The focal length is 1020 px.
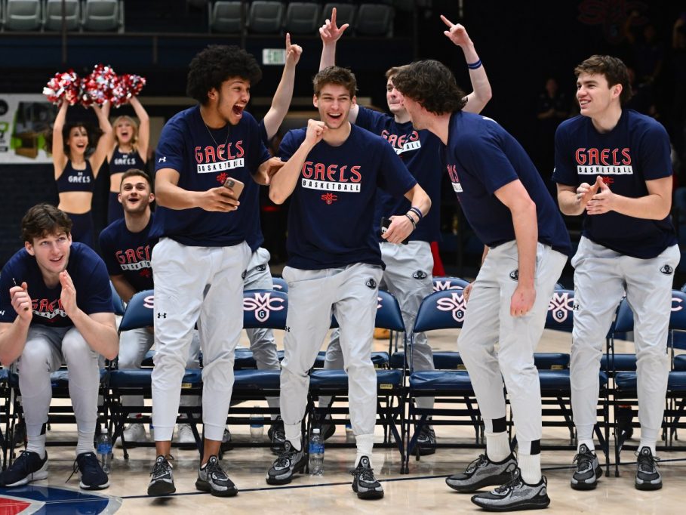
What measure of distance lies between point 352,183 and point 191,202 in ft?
2.82

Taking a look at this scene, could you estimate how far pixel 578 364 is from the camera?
16.3ft

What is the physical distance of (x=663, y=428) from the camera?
5.66 metres

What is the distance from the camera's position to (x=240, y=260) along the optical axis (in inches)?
193

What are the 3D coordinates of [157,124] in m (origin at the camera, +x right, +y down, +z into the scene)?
(-3.25, -2.32, 17.83)

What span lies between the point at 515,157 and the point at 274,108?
1410 mm

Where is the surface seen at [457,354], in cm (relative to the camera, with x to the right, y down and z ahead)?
(68, 58, 607)

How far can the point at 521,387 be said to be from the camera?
4488mm

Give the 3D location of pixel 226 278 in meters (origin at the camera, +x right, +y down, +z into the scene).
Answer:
(-0.55, 0.10, 4.86)

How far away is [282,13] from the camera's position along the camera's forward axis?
1694cm

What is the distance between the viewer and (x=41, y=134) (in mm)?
17153

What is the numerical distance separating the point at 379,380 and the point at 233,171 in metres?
1.28

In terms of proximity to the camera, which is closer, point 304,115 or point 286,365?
point 286,365

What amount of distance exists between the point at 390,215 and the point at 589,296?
4.66ft

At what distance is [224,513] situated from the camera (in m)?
4.42

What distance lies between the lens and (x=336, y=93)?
4.83 meters

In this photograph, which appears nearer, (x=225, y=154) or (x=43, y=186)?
(x=225, y=154)

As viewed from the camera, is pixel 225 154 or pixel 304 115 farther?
pixel 304 115

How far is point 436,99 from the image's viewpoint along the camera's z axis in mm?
4498

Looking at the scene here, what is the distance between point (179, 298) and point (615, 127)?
225 cm

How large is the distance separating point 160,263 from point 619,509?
236 centimetres
